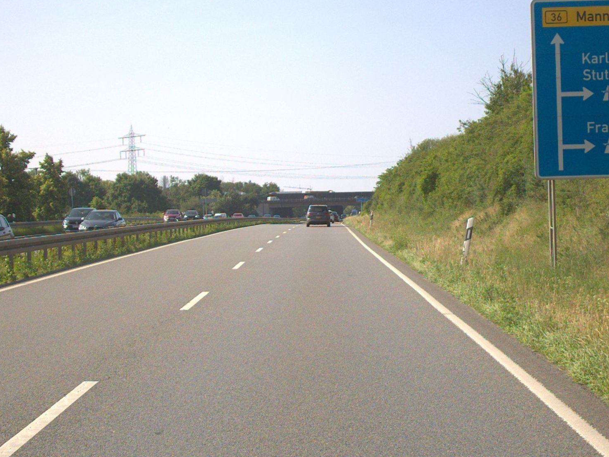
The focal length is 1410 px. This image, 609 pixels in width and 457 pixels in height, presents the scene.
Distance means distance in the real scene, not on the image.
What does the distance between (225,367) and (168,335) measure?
3097 mm

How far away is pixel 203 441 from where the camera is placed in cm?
891

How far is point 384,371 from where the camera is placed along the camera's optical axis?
12.6 metres

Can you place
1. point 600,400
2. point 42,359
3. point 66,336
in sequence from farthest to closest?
1. point 66,336
2. point 42,359
3. point 600,400

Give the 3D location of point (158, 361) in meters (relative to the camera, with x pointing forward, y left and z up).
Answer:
(13.26, 1.37, -1.24)

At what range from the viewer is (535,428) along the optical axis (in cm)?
936

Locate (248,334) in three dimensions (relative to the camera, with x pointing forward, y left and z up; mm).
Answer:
(15984, 628, -1189)

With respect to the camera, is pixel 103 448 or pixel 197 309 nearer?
pixel 103 448

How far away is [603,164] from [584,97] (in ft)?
4.54

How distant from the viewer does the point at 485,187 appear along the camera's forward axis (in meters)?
58.9

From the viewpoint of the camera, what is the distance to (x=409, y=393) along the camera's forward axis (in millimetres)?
11158

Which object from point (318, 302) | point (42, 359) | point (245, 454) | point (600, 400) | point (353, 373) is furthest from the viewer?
point (318, 302)

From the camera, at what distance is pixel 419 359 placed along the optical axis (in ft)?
44.6

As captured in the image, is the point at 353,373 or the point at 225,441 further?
the point at 353,373

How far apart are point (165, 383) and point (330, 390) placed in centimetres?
142

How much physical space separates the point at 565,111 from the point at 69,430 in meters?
20.3

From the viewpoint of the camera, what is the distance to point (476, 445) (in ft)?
29.1

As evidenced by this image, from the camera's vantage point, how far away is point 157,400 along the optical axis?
35.2 feet

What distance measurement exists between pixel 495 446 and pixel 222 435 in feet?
5.78

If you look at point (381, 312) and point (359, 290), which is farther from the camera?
point (359, 290)

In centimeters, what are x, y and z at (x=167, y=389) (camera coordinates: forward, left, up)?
(1135, 110, -128)

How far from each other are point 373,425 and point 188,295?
13.0 metres

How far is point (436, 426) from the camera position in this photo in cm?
952
